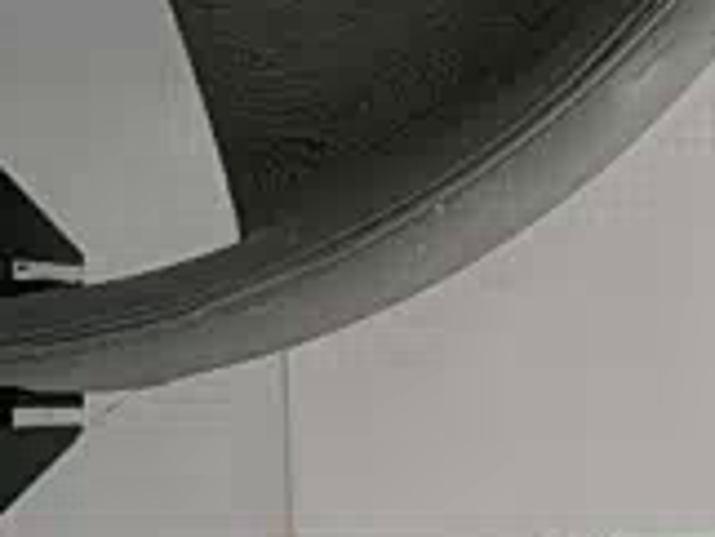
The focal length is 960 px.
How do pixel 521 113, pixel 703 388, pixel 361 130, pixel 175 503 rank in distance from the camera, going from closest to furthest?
pixel 521 113 → pixel 361 130 → pixel 703 388 → pixel 175 503

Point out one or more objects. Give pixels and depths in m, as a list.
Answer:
- wheel (477,219): 0.122 m

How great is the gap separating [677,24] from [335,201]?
4.7cm

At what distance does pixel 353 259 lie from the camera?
12.1cm

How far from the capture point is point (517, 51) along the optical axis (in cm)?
13.8

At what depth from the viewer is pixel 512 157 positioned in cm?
11.7

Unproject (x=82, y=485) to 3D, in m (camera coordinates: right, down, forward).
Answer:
(-0.123, 0.099, 0.444)

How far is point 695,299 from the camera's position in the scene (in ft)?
1.344

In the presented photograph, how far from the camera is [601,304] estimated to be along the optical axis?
16.33 inches

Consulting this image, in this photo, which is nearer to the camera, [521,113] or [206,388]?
[521,113]

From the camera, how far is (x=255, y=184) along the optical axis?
146 millimetres

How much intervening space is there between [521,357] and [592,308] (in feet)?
0.125

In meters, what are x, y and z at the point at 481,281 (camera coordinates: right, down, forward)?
(0.056, 0.006, 0.422)

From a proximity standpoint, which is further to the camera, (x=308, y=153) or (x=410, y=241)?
(x=308, y=153)

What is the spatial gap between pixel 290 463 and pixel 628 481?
0.152 meters

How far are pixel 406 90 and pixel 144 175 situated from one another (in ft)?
1.032

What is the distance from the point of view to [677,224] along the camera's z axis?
16.16 inches

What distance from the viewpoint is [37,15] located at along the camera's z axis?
44.5 cm
